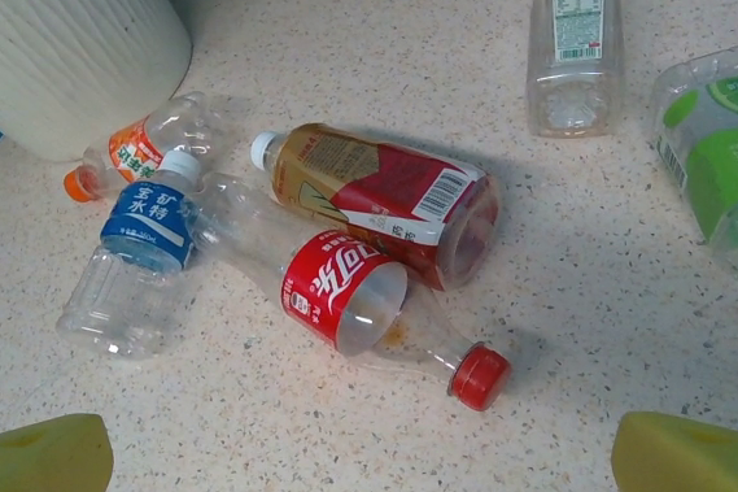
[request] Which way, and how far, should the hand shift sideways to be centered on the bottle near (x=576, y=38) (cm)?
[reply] 13.6 to the right
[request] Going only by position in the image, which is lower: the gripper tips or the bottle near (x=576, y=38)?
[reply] the gripper tips
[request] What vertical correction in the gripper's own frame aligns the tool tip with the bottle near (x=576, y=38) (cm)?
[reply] 5.2 up
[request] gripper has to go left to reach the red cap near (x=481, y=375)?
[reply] no
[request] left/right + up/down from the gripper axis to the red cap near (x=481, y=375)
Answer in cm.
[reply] 6.0 to the right, 8.9 down
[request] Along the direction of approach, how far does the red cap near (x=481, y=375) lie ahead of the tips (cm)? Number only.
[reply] 12.3
